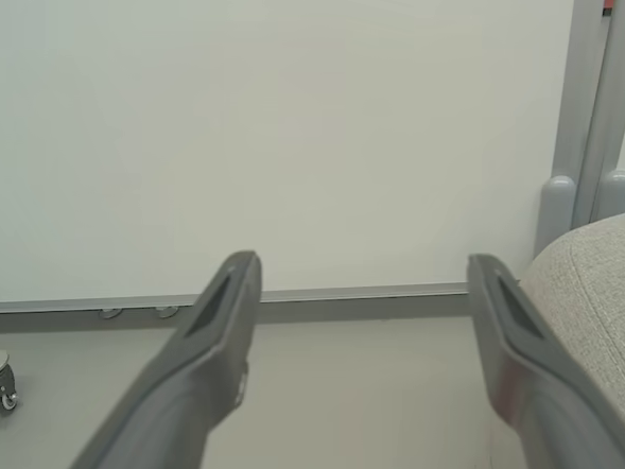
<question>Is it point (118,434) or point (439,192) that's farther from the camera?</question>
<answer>Point (439,192) is the farther one.</answer>
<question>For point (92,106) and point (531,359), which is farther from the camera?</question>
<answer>My answer is point (92,106).</answer>
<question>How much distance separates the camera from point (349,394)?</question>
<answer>Roughly 0.667 metres.</answer>
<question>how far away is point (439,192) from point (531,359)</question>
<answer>Close to 0.572 metres.</answer>
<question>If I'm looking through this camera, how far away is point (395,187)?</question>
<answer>Point (395,187) sits about 0.635 metres away.</answer>
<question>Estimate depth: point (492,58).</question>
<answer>Around 0.545 metres.</answer>
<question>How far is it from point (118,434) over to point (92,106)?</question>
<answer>Best guess: 0.613 metres.</answer>
